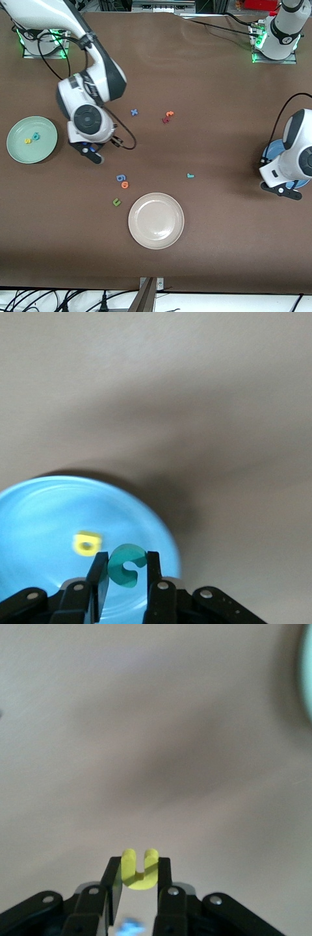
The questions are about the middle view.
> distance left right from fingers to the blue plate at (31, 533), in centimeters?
left 10.1
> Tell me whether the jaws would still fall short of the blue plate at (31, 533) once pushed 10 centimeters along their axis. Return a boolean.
false
